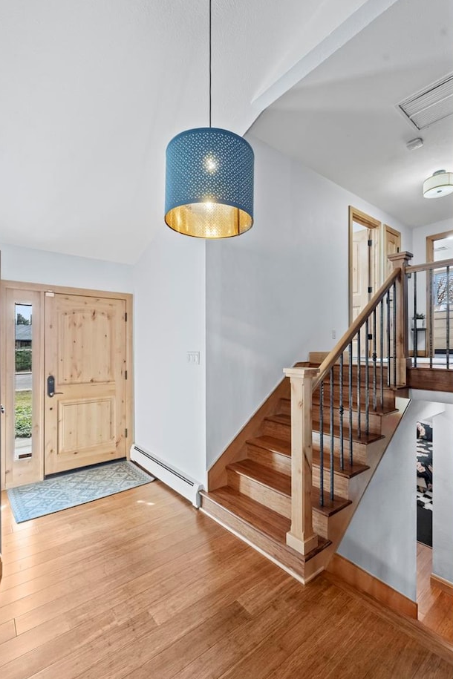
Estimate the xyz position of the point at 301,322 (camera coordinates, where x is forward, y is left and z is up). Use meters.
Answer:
(3.66, -0.84, 0.19)

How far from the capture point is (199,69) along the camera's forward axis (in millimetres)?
2115

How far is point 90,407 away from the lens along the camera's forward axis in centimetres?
370

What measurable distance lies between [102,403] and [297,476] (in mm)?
2616

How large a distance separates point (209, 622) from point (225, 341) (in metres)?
1.85

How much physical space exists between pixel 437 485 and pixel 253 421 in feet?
7.78

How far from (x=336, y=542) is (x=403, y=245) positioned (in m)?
5.24

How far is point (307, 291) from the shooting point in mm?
3750

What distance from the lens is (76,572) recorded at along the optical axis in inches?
78.5

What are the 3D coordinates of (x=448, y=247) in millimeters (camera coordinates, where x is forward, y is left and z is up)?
(5967, -4013, 1667)

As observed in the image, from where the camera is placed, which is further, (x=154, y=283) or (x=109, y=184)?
(x=154, y=283)

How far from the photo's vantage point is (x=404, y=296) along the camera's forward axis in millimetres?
2754

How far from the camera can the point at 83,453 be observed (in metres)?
3.65

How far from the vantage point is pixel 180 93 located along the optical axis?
2207 millimetres

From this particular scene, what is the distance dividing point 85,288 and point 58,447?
177 cm

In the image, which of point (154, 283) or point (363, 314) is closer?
point (363, 314)

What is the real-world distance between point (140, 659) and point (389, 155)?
15.2ft

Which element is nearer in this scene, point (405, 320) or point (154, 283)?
point (405, 320)

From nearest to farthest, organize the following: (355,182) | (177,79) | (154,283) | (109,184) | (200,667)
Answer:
(200,667)
(177,79)
(109,184)
(154,283)
(355,182)

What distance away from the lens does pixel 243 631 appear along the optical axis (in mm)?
1586

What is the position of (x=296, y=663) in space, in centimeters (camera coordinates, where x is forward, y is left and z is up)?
(143, -31, -142)

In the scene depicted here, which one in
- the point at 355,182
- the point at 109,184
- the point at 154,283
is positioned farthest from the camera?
the point at 355,182

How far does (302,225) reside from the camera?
369 cm
